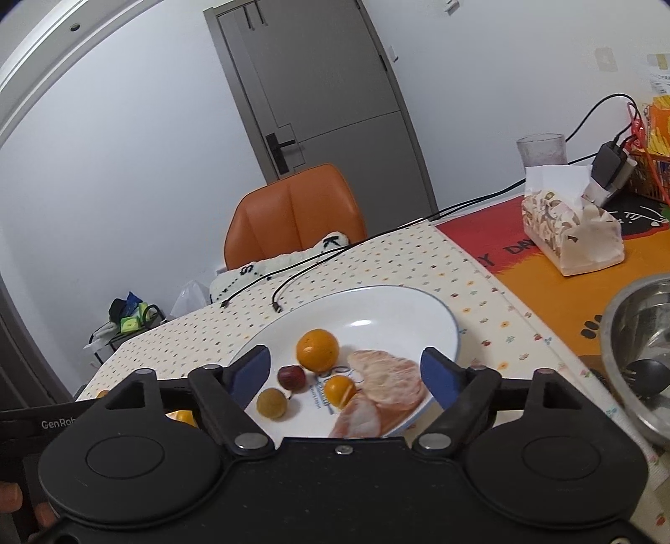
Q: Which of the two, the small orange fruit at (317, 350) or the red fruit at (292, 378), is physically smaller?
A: the red fruit
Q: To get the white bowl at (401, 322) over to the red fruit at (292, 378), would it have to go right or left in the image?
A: left
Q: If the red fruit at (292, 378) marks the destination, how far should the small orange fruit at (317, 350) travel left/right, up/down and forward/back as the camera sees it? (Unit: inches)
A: left by 1 inch / down by 1 inch / back by 0 inches
